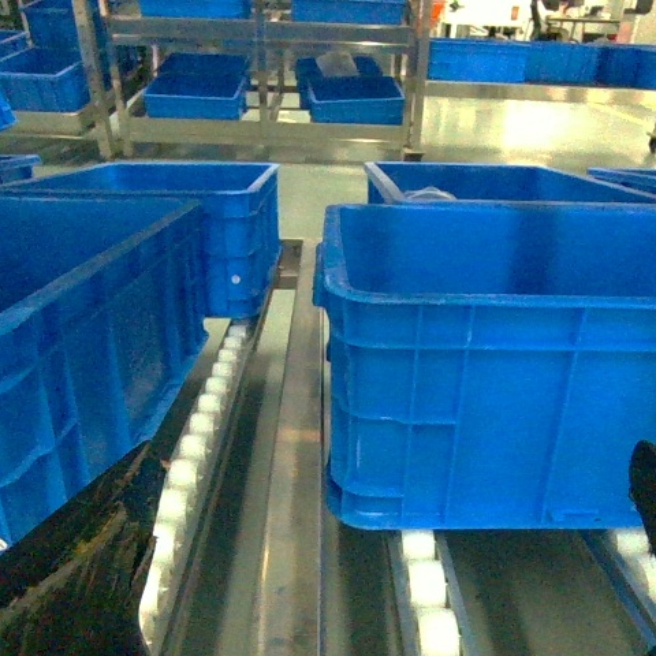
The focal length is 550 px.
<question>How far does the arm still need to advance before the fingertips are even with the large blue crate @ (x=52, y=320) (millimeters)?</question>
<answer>179 mm</answer>
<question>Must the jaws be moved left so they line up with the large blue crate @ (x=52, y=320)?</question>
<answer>yes</answer>
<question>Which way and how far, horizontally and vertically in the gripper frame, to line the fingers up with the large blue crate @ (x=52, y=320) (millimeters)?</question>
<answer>left by 164 mm and down by 66 mm</answer>
